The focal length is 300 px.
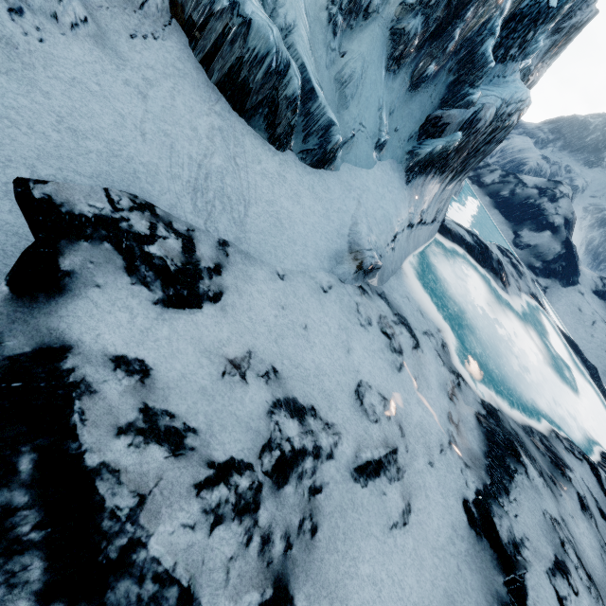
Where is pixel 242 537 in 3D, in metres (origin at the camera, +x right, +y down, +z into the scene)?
(-0.69, 2.68, 3.46)

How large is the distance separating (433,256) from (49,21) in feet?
49.5

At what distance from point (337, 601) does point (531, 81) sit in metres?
29.2

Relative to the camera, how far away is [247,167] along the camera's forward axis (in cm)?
625

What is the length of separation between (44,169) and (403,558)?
7816mm

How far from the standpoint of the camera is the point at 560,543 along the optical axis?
7.32 metres

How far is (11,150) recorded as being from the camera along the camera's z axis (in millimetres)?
3660

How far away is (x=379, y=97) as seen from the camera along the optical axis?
357 inches

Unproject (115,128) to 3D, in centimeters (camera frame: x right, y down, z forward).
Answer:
(-284, -264, 458)

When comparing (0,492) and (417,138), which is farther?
(417,138)

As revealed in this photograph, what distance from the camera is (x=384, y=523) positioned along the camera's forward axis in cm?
509

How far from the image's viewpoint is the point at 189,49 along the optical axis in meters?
5.58

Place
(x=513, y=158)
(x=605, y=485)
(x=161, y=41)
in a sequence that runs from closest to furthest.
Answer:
(x=161, y=41) → (x=605, y=485) → (x=513, y=158)

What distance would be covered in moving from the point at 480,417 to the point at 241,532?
330 inches

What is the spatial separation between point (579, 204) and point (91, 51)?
79.4 m

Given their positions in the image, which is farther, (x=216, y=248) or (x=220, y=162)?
(x=220, y=162)

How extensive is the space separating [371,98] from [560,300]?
31.4 meters

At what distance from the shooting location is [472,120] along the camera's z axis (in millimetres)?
10727

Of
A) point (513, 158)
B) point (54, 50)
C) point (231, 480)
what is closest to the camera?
point (231, 480)

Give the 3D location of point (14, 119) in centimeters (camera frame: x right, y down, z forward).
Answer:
(-354, -225, 372)

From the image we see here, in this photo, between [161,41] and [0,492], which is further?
[161,41]

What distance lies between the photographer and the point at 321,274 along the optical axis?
721 cm

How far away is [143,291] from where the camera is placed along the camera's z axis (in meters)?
4.18
